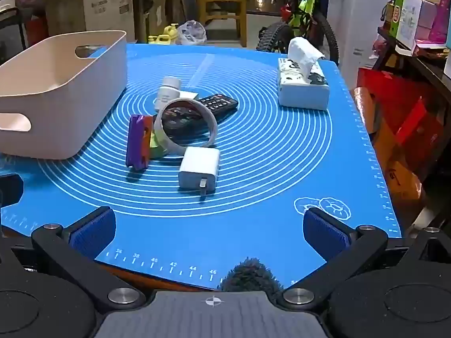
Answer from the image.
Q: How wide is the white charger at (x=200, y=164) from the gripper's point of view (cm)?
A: 4.6
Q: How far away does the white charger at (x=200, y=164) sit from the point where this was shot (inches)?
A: 13.9
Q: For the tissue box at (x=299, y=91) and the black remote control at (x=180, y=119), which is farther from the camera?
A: tissue box
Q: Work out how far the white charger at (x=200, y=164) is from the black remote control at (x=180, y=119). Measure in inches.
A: 3.8
